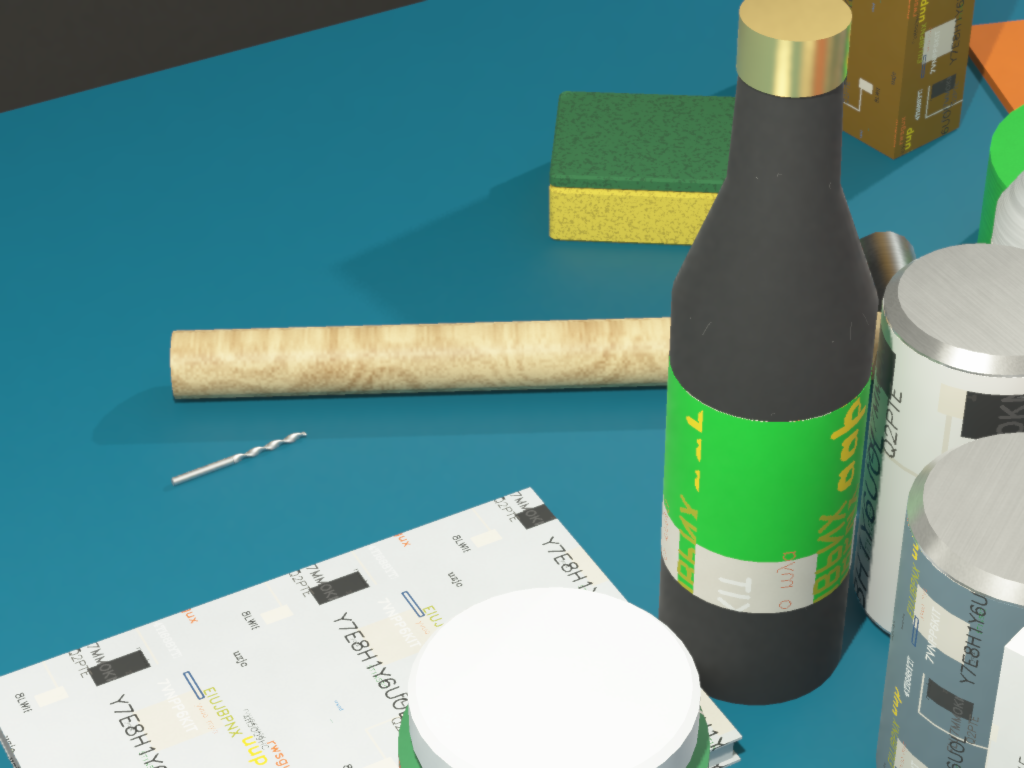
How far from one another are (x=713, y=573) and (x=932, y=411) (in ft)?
0.270

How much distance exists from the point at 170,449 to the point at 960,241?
1.080 ft

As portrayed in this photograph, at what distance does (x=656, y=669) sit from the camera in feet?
1.925

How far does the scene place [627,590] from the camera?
2.627 ft

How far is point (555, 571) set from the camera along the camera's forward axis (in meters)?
0.792

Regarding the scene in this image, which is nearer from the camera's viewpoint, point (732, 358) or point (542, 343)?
point (732, 358)

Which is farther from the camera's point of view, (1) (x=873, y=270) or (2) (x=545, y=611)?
(1) (x=873, y=270)

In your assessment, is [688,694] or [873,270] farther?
[873,270]

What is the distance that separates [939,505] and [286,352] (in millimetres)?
288

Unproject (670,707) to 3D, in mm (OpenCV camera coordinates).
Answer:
(38, 78, 577)

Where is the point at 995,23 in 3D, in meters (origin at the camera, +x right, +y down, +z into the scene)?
(0.220, -0.164, 1.091)

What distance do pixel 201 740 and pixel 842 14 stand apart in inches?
11.52

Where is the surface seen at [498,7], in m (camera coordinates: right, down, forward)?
(-0.006, -0.175, 1.116)

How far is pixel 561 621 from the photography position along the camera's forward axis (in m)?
0.600

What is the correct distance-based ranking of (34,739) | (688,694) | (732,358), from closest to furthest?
(688,694)
(732,358)
(34,739)

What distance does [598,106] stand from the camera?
0.984 meters

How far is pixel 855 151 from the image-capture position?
1.015 m

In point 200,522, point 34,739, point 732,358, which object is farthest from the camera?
point 200,522

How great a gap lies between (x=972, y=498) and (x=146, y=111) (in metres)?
0.498

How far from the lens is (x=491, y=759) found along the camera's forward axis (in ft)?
1.849

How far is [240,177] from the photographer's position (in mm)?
1003

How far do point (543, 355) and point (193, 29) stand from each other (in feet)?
1.245

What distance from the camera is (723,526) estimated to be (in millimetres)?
716
